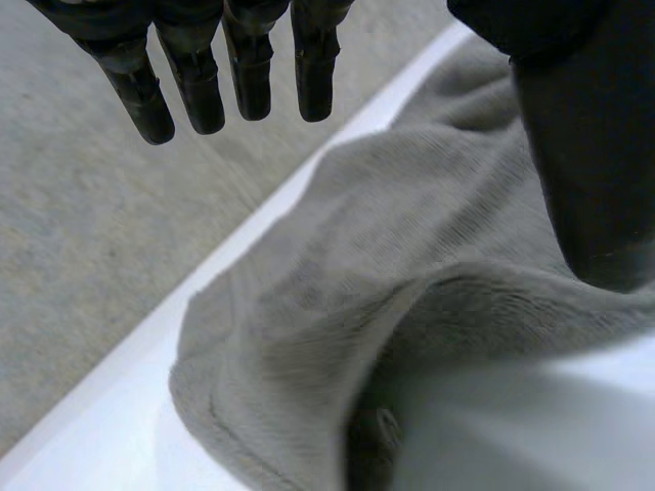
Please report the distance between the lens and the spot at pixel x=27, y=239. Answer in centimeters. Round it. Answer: Roughly 52 centimetres from the viewpoint.
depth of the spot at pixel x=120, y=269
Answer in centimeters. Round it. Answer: Its depth is about 58 centimetres.
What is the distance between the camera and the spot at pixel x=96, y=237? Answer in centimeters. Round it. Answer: 56 centimetres or so.
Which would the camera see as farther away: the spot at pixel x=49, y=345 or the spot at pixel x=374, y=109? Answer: My answer is the spot at pixel x=374, y=109.
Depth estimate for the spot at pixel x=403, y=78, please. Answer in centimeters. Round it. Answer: I'd estimate 76 centimetres.
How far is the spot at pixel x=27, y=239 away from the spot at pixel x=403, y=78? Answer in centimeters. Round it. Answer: approx 67 centimetres
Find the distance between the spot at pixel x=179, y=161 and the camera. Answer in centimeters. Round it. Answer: That's 61 centimetres.
